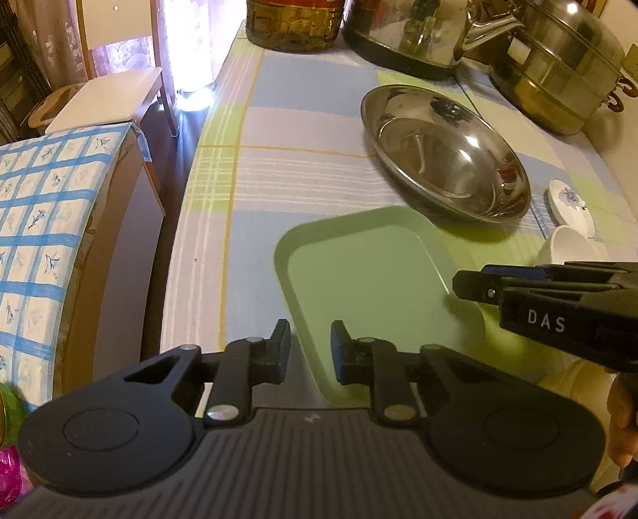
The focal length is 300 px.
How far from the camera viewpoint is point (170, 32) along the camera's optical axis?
0.997 m

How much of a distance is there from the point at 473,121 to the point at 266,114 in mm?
260

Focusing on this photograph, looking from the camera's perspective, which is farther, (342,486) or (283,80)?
(283,80)

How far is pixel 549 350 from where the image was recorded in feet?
0.712

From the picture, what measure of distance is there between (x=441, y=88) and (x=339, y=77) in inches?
7.27

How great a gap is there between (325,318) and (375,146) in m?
0.151

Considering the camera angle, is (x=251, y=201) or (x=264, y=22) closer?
(x=251, y=201)

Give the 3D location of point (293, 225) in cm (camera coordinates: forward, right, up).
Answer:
(23.0, -2.0, 2.6)

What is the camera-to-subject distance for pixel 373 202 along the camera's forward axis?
0.257 meters

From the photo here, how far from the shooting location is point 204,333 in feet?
0.591

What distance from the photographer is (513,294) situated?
119mm

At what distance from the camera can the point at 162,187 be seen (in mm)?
1124

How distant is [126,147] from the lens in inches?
25.95

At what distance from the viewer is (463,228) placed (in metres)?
0.265

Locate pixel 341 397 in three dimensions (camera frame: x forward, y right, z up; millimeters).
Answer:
(172, 14, -84)

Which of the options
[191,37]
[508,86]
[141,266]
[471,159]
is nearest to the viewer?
[471,159]

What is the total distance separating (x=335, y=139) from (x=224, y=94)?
0.147 metres

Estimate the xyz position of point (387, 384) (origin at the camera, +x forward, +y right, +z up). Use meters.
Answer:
(0.073, 0.018, -0.033)

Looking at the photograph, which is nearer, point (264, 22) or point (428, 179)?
point (428, 179)

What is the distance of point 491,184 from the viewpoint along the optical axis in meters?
0.296

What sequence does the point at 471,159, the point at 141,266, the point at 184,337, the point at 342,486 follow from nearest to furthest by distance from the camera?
the point at 342,486 < the point at 184,337 < the point at 471,159 < the point at 141,266

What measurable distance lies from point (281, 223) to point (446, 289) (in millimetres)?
140

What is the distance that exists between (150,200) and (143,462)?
3.454 feet
